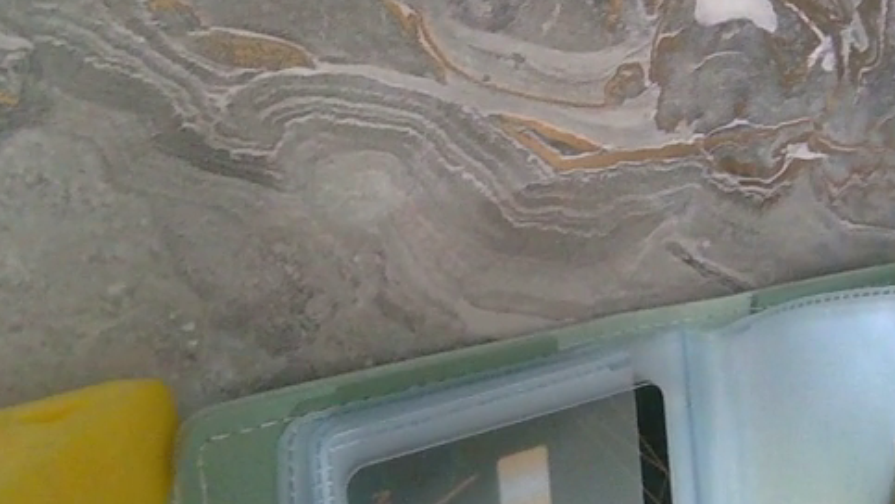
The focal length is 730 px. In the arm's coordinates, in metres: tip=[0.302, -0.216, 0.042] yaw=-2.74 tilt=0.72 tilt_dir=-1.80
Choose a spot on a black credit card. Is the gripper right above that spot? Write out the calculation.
Black credit card: at (553, 501)
Where the gripper would land: (476, 391)
Gap right in the image ≈ 0.013 m
Gap up in the image ≈ -0.018 m
Image right, in the arm's axes = (cos(yaw), sin(yaw)) = (cos(-2.74), sin(-2.74)) = (-0.920, -0.391)
Image up, in the arm's axes = (-sin(yaw), cos(yaw)) = (0.391, -0.920)
Move = gap right × image right + gap up × image up = 0.013 × (-0.920, -0.391) + (-0.018) × (0.391, -0.920) = (-0.019, 0.011) m
New position = tip + move = (0.302, -0.216) + (-0.019, 0.011) = (0.283, -0.205) m
Length of the move = √((-0.019)² + 0.011²) = 0.022 m
Lined up (within 0.02 m)? 0.022 ≥ 0.02, so no
